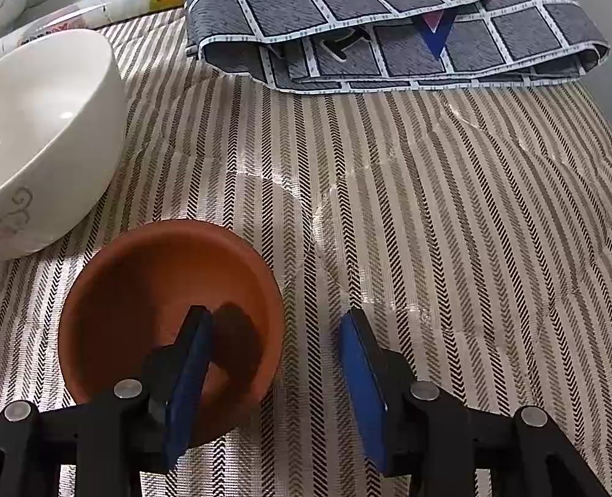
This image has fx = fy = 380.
Question: Depth estimate for pixel column 404, row 247, please.
Answer: 142 millimetres.

Question: Calculate the distance from pixel column 97, row 439 to pixel column 238, row 453.
Answer: Looks like 61 millimetres.

Question: dist pixel column 400, row 215 to pixel column 110, row 9?
Answer: 283 millimetres or so.

